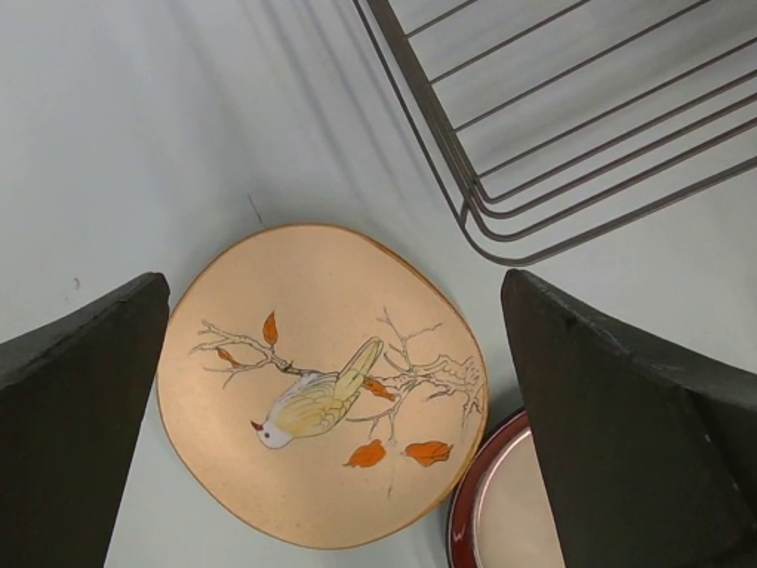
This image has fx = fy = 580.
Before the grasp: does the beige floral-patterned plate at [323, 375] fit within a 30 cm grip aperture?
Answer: yep
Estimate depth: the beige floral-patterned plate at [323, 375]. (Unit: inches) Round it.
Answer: 15
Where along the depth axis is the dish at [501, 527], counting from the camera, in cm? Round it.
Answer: 36
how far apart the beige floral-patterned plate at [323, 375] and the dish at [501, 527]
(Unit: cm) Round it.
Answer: 14
